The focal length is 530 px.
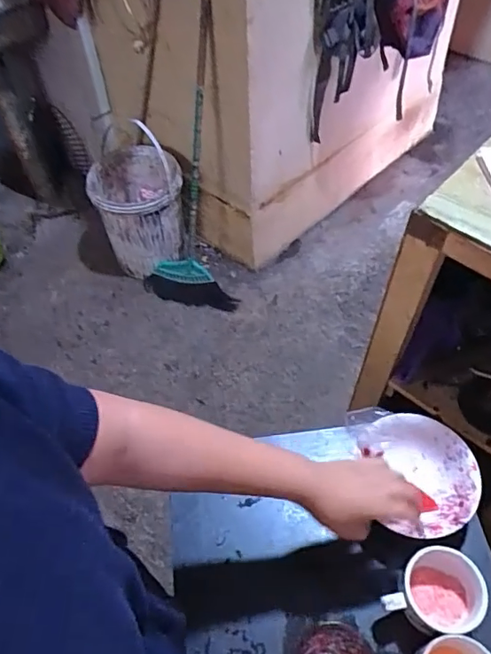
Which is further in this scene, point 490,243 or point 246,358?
point 246,358

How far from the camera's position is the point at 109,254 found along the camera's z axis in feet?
5.814

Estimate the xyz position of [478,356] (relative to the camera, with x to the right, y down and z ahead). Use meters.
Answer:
(0.353, 0.045, 0.796)

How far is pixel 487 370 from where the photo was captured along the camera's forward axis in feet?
2.650

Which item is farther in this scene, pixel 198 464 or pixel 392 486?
pixel 392 486

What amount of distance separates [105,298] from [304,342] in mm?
665

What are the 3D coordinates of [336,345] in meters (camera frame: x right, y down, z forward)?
(0.281, 0.056, 1.625)

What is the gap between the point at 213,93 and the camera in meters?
1.407

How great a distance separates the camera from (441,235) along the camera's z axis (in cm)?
58.6

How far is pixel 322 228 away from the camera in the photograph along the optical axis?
1.848m

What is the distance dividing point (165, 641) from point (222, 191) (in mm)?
1313

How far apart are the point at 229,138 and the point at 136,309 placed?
63.1 centimetres

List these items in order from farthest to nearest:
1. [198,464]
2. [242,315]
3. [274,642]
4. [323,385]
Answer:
[242,315] → [323,385] → [274,642] → [198,464]

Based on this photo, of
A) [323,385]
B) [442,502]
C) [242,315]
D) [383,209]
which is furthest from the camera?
[383,209]

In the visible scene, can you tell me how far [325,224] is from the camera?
185.5 centimetres

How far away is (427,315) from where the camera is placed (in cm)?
79.3

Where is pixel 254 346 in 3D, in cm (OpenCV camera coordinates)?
(2.9, 6.2, 163.0)

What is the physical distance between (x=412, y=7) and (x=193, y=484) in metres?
1.332

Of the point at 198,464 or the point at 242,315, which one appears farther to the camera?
the point at 242,315

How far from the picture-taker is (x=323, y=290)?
1734mm

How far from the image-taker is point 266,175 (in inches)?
60.55

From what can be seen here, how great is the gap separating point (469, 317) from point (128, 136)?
4.148 ft

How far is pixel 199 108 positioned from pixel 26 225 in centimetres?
82.2
